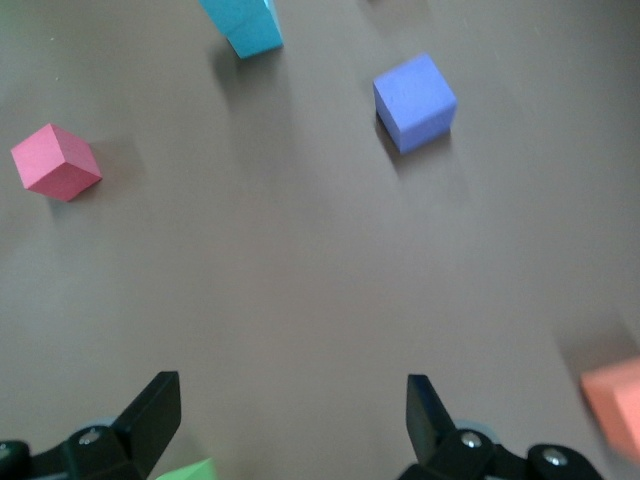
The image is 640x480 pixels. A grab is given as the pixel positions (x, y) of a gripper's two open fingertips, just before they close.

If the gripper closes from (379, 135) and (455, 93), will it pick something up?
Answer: Yes

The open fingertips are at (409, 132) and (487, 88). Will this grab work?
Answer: No

